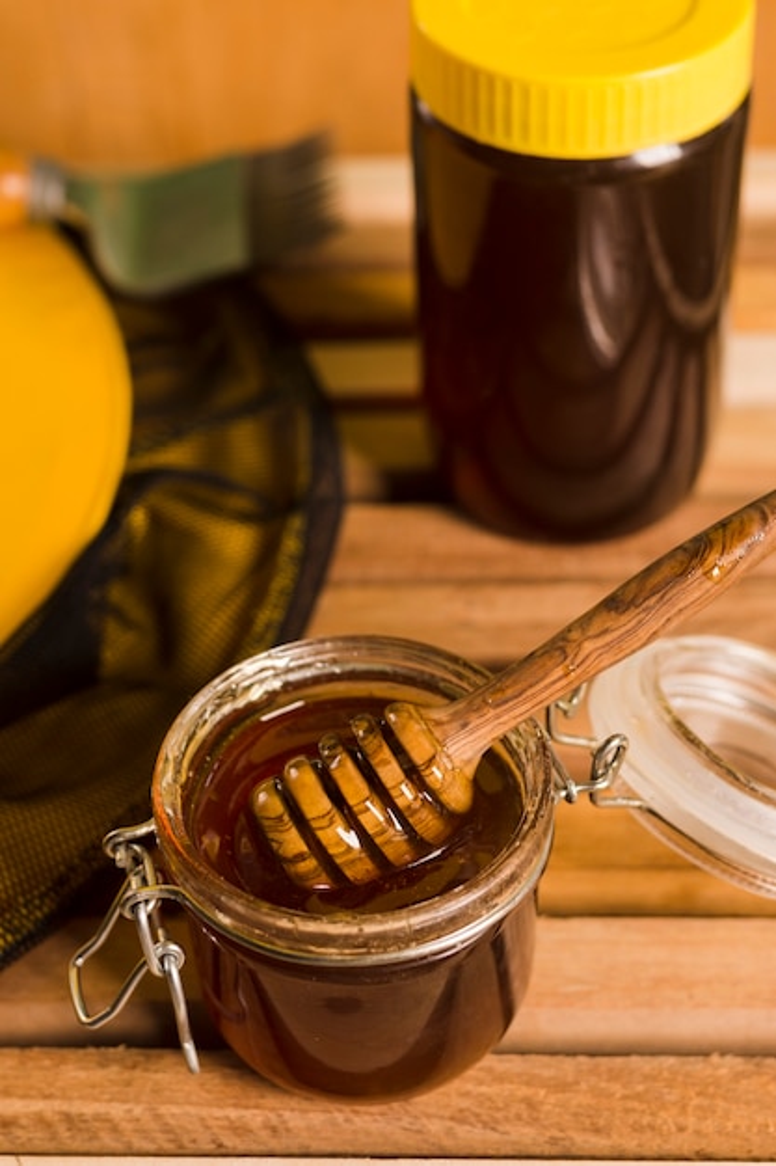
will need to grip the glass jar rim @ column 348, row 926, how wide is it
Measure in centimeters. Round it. 8 cm
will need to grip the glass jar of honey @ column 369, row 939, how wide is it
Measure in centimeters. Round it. 8 cm
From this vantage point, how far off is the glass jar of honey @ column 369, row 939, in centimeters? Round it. 51 cm
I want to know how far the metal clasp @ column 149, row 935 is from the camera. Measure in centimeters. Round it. 54 cm
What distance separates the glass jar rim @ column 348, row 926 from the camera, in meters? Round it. 0.51 m
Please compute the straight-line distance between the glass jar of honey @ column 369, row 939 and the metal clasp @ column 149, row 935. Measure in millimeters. 52 mm
